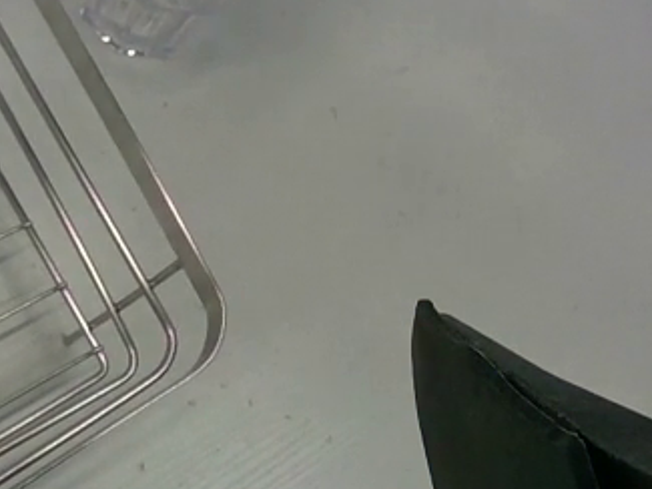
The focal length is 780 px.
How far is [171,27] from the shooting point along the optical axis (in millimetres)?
371

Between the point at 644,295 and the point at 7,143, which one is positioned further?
the point at 644,295

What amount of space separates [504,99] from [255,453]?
28.6 centimetres

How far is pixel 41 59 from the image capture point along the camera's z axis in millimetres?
363

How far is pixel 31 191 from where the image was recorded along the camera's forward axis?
342 millimetres

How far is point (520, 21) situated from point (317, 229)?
9.41 inches

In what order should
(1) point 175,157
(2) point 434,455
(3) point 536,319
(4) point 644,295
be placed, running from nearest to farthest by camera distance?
(2) point 434,455, (1) point 175,157, (3) point 536,319, (4) point 644,295

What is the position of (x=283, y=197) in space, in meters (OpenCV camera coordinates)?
(-0.023, -0.025, 0.411)

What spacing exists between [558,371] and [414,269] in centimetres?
10.9

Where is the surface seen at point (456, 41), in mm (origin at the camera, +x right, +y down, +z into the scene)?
(81, -130, 512)

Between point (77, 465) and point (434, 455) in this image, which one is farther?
point (77, 465)

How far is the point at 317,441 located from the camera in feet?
1.245

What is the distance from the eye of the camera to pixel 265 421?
0.369 m

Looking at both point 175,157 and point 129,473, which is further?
point 175,157

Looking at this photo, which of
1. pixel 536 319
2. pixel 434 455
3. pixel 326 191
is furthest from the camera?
pixel 536 319

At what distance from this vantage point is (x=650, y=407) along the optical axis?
0.501m

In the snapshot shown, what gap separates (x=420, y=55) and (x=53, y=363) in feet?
0.964

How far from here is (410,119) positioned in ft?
1.547

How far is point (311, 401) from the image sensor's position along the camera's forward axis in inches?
15.14

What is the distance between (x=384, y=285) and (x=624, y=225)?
0.201 meters

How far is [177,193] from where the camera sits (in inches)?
14.95

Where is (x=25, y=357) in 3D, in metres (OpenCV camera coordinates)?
(-0.128, 0.048, 0.320)

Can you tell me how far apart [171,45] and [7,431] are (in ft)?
0.672
